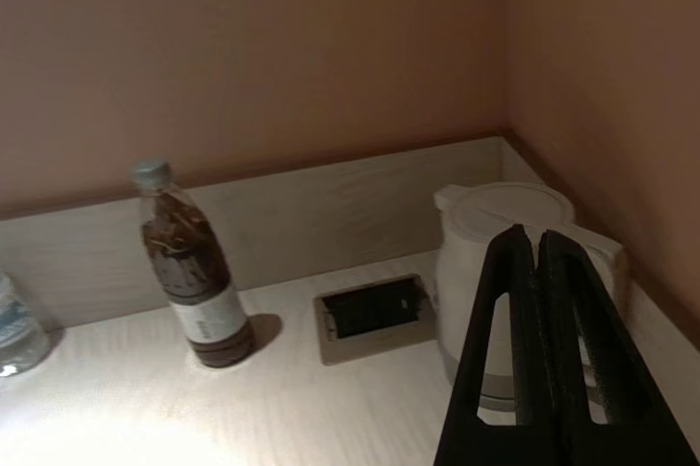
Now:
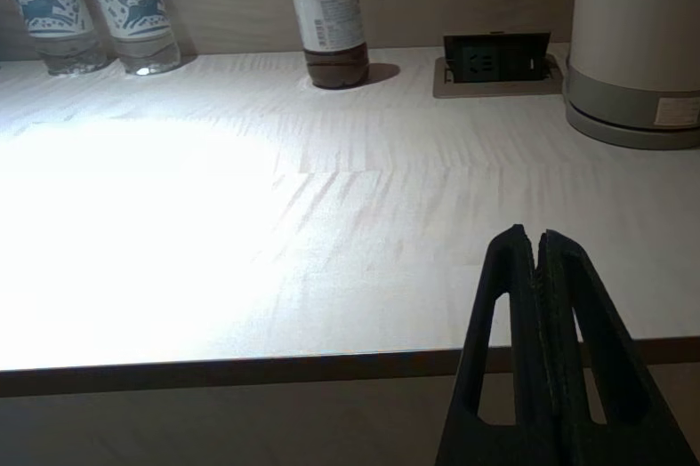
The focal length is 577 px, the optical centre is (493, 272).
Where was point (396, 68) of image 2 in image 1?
[278, 321]
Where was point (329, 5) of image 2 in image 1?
[209, 308]
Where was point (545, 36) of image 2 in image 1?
[412, 279]
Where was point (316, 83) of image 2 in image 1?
[204, 363]
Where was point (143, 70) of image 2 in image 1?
[8, 368]
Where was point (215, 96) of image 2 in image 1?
[103, 399]
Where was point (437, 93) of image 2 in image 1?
[325, 358]
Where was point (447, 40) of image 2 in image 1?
[324, 297]
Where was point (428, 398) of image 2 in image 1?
out of view
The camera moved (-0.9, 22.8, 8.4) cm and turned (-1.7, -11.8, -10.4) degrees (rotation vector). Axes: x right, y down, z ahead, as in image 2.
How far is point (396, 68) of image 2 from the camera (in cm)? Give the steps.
Same point in image 1: (278, 321)
Lens distortion: small
Without the rotation = (278, 321) rotated by (1.7, 11.8, 10.4) degrees = (402, 275)
Parallax in y = 275 - 68 = 207 px
Pixels from centre = 275 - 272 = 3 px
Depth = (focal length × move down - pixels from centre × move ahead) / parallax = (577 × 22.8 - 3 × 8.4) / 207 = (13155.6 - 25.2) / 207 = 13130.4 / 207 = 63.4 cm
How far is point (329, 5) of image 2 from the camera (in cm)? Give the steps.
Same point in image 1: (209, 308)
Lens distortion: small
Without the rotation = (209, 308) rotated by (1.7, 11.8, 10.4) degrees = (344, 251)
Parallax in y = 251 - 5 = 246 px
Pixels from centre = 251 - 272 = -21 px
Depth = (focal length × move down - pixels from centre × move ahead) / parallax = (577 × 22.8 - (-21) × 8.4) / 246 = (13155.6 - (-176.4)) / 246 = 13332 / 246 = 54.2 cm
